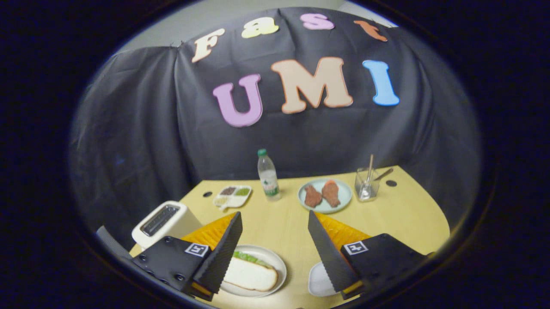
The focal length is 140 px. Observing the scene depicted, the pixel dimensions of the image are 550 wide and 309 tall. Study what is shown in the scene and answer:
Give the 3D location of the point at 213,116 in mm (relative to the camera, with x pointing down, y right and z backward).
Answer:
(-297, -386, -728)

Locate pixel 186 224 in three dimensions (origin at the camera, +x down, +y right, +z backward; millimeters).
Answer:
(196, -245, -275)

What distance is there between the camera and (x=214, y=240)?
0.263 ft

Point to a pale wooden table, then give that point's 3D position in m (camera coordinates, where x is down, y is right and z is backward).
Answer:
(283, 223), at (0.244, 0.016, -0.430)

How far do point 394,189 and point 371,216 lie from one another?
9.96 inches

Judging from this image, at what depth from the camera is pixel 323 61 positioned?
1.669 feet

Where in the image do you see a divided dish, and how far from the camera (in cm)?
[232, 195], 60.3 cm

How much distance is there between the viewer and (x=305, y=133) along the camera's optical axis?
0.692 m

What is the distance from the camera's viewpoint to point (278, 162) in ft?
2.570

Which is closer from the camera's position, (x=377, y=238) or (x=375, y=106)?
(x=377, y=238)

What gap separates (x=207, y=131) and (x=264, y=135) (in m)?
0.364

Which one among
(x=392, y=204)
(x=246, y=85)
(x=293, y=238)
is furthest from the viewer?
(x=246, y=85)

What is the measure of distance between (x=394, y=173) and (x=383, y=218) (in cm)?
41.5

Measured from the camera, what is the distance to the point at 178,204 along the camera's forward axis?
12.18 inches

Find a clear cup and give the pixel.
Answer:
[367,184]

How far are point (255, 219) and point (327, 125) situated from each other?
1.907ft

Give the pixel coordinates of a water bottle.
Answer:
(268, 176)

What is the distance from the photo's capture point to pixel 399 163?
0.624 meters

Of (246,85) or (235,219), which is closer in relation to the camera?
(235,219)

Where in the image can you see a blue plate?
[343, 199]

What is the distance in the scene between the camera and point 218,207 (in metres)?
0.551

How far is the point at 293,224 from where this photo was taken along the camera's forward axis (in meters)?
0.419
